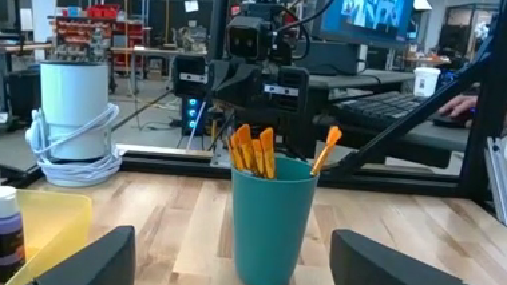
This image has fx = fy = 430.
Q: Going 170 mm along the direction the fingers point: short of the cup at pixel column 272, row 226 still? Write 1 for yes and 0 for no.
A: 1
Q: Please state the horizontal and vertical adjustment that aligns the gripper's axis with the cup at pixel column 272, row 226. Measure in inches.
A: Move the gripper 2.5 in right and 5.4 in down.
